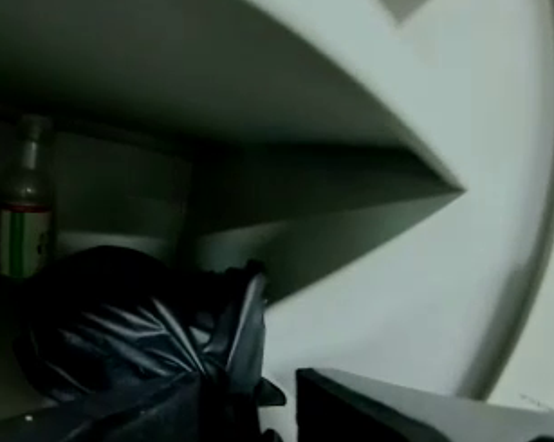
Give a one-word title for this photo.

Compartment

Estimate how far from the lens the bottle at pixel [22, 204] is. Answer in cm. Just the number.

20.8

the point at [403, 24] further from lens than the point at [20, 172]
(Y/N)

N.

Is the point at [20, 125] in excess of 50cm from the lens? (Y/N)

N.

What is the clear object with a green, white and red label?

It is a bottle.

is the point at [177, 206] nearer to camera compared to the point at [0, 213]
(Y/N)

N.

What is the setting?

Inside a pale, dimly lit compartment

